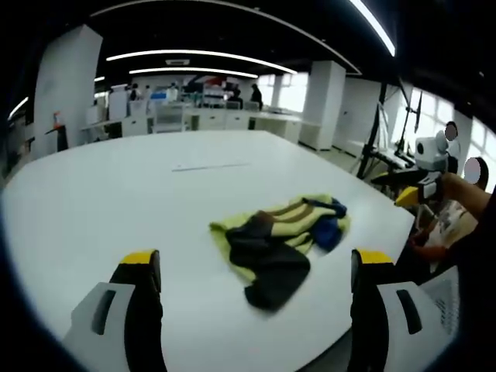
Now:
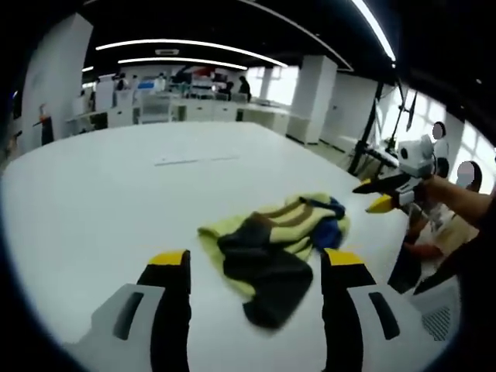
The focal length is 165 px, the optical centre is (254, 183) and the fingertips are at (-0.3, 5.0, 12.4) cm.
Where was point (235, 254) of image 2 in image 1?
[240, 245]
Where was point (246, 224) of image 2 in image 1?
[251, 220]
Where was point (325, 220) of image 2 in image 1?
[325, 218]
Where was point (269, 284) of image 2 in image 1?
[269, 272]
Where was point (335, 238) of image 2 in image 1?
[334, 234]
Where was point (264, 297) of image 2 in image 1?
[264, 283]
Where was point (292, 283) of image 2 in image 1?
[290, 271]
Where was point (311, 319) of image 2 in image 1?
[308, 304]
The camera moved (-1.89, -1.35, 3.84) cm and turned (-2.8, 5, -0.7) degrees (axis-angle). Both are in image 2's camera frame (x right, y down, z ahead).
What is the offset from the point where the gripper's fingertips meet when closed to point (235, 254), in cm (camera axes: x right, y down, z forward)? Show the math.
Same point in image 1: (240, 245)
Lens distortion: too large to triangulate
Depth by eye ≈ 20.5 cm
Right of the camera ≈ -2.6 cm
Down from the camera ≈ 9.5 cm
Offset = (right, down, depth) − fingertips = (-2.6, 9.5, 20.5) − (-0.3, 5.0, 12.4) = (-2.3, 4.5, 8.1) cm
Would closing now pinch that exact spot? no
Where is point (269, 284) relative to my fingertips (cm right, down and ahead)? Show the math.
Same point in image 1: (269, 272)
Lens distortion: too large to triangulate
Depth by eye ≈ 18.6 cm
Right of the camera ≈ 1.9 cm
Down from the camera ≈ 13.3 cm
Offset = (right, down, depth) − fingertips = (1.9, 13.3, 18.6) − (-0.3, 5.0, 12.4) = (2.2, 8.3, 6.2) cm
Would closing now pinch that exact spot? no
